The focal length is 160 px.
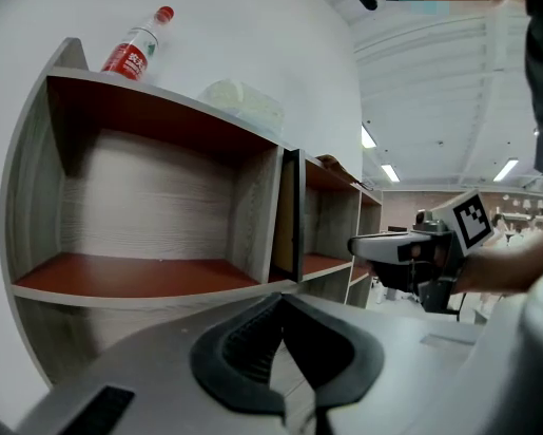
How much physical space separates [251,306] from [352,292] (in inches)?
26.46

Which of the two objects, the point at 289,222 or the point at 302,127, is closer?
the point at 289,222

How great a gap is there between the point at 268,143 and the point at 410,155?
3495 millimetres

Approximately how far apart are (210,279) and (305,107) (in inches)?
21.15

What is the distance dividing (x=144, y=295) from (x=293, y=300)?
0.501 ft

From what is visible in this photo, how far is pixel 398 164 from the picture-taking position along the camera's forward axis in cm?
273.2

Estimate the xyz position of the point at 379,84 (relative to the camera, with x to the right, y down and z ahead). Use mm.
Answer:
(1134, -1411, 1188)

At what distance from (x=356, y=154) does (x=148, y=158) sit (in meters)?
0.826

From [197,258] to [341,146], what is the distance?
651 millimetres

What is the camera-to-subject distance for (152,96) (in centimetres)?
11.6

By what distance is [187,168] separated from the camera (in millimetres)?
261

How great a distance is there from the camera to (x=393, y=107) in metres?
1.410

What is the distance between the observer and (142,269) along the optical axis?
0.185 meters

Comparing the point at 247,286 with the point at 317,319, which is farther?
the point at 247,286

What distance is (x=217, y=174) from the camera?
0.298 m

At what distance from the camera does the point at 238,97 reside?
0.193 metres

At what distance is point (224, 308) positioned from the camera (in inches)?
3.24

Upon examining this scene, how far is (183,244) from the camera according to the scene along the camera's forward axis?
0.873ft

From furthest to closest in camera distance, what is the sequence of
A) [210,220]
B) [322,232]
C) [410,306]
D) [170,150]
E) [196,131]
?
[410,306]
[322,232]
[210,220]
[170,150]
[196,131]

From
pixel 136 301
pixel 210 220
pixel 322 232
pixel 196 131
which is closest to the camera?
pixel 136 301

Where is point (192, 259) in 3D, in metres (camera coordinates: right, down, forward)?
(-0.147, 0.078, 0.276)

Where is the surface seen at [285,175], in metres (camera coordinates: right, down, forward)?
(0.021, -0.064, 0.237)

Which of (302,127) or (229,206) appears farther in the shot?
(302,127)
